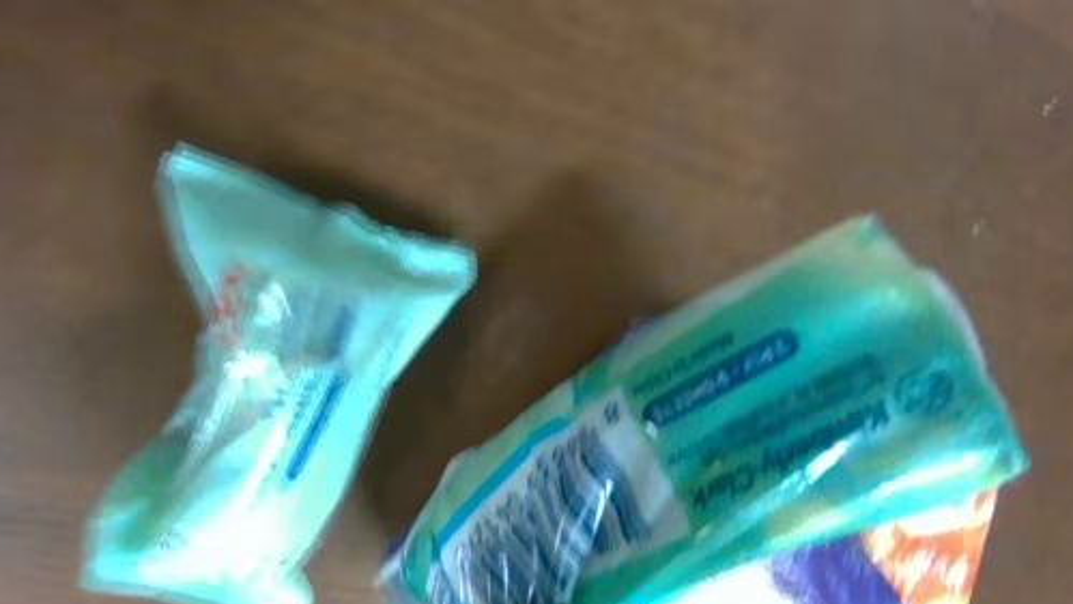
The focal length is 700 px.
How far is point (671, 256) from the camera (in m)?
0.241
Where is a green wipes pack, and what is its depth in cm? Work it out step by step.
Position in the image: (327, 291)
Edge pixels: (179, 602), (323, 206)
Apparent size = sqrt((323 - 179)^2 + (602 - 206)^2) = 421 px
True size: about 11.6 cm
Distance from the camera = focal length * true size / apparent size = 700 * 11.6 / 421 = 19.3 cm
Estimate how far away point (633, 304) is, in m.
0.241
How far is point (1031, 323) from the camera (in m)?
0.282
